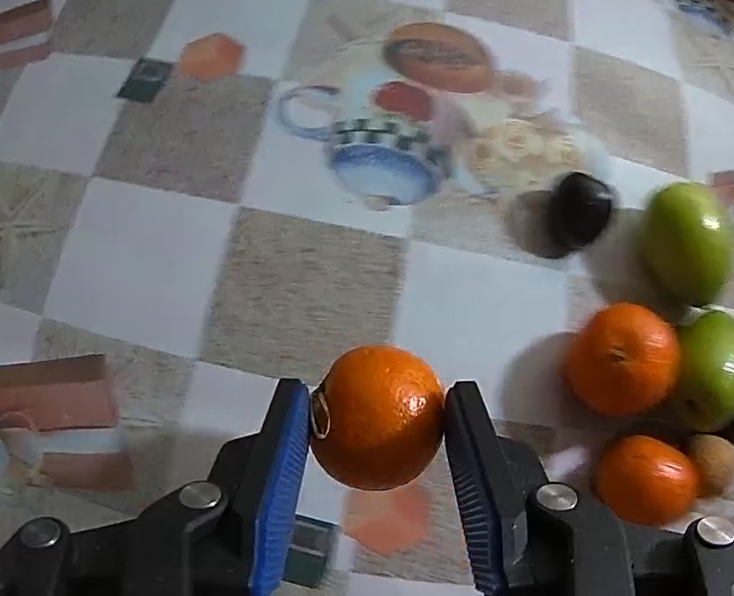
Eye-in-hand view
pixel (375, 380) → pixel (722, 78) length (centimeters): 28
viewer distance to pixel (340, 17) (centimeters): 23
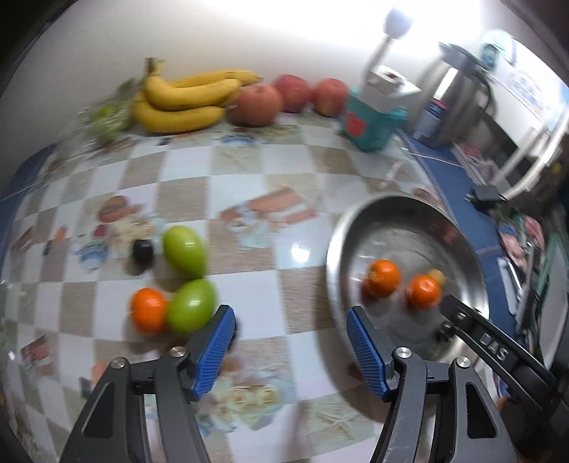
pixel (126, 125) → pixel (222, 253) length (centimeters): 33
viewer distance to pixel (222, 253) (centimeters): 21
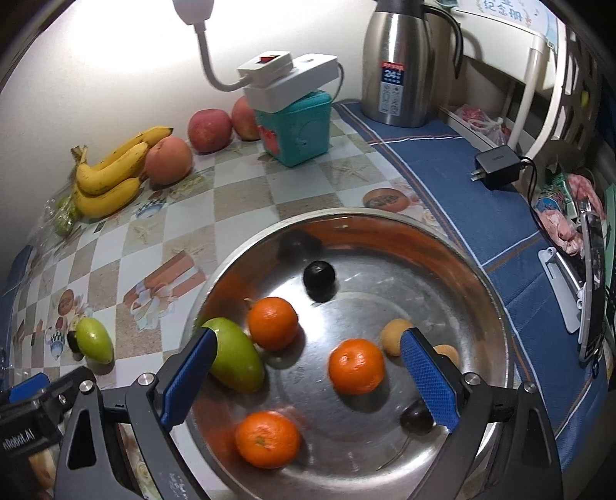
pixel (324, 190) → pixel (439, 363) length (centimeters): 21
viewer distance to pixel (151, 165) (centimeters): 25
